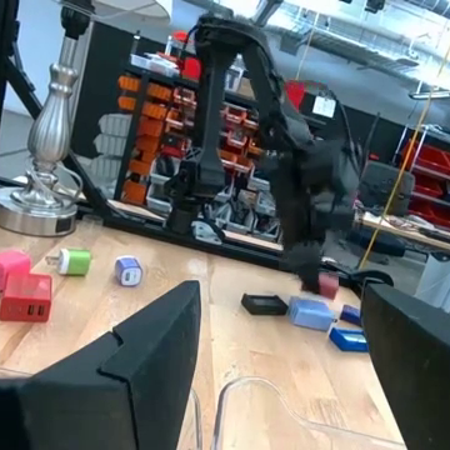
Q: how far are the fingertips from the red block at [29, 286] (inches)? Round it.
14

